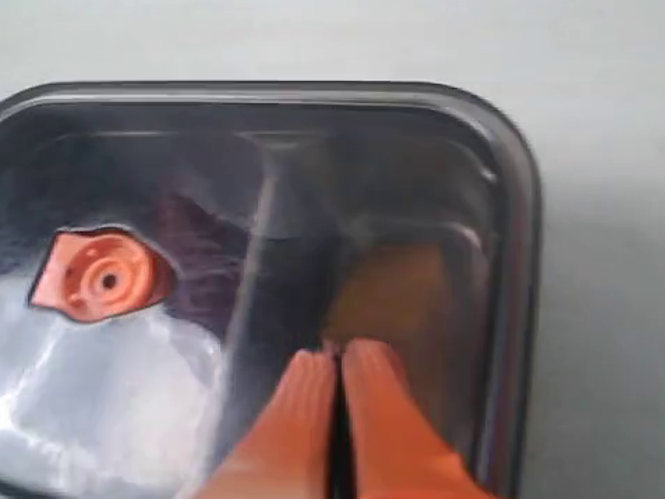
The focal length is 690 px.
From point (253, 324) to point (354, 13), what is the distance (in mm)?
202

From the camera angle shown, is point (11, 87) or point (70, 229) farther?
point (11, 87)

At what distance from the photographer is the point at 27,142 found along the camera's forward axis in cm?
27.6

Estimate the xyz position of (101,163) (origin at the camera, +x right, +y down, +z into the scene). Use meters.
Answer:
(-0.087, -0.032, 0.260)

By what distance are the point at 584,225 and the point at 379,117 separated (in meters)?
0.095

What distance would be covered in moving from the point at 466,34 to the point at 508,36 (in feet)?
0.065

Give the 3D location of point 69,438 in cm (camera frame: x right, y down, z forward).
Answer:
(-7.8, 5.5, 20.9)

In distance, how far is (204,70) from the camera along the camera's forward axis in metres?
0.365

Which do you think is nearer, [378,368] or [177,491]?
[378,368]

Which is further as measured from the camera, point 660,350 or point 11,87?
point 11,87

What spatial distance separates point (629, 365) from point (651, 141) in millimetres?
90

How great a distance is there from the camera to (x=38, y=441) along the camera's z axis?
21.2 centimetres

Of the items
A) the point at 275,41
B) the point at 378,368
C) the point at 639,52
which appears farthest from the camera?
the point at 275,41

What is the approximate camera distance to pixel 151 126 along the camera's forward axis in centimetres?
26.0

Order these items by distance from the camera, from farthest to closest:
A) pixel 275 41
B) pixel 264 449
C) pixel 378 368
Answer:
pixel 275 41, pixel 378 368, pixel 264 449

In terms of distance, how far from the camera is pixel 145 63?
0.383 metres

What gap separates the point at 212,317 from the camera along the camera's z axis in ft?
0.702

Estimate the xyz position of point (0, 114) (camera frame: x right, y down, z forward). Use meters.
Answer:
(-0.136, -0.055, 0.283)

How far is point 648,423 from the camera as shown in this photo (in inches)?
8.85

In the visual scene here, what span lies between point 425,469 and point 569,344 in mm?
179

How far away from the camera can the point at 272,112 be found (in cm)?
23.7

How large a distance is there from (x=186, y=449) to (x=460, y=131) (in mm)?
122

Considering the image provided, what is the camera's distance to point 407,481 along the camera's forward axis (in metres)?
0.077
